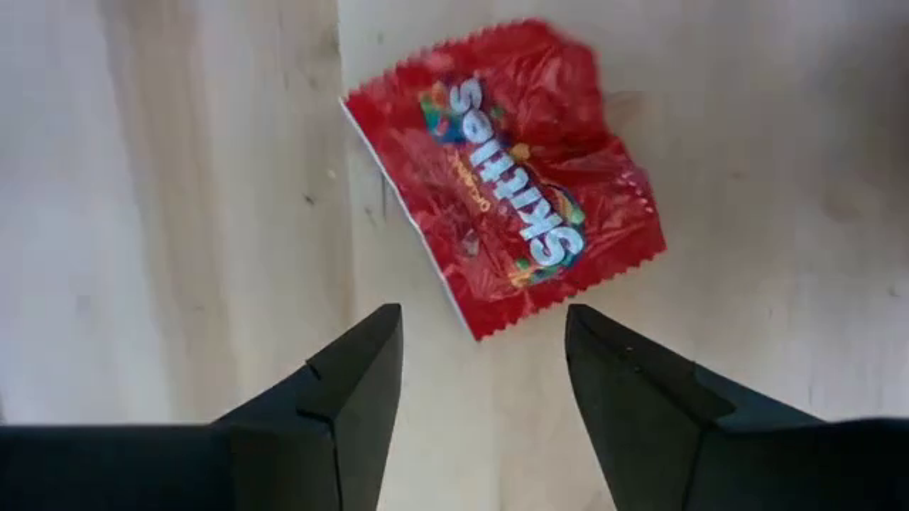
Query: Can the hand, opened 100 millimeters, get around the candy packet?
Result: yes
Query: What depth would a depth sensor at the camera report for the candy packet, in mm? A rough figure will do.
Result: 129
